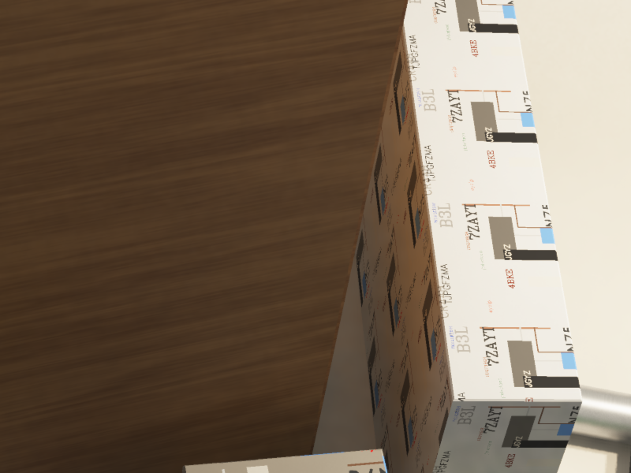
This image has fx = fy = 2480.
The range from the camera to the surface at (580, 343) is 136.7 centimetres.
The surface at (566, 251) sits 140.7 centimetres from the camera.
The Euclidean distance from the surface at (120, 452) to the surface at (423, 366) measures 15.9 centimetres.
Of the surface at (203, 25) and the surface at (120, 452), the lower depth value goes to the surface at (203, 25).
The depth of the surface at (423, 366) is 117.4 centimetres.
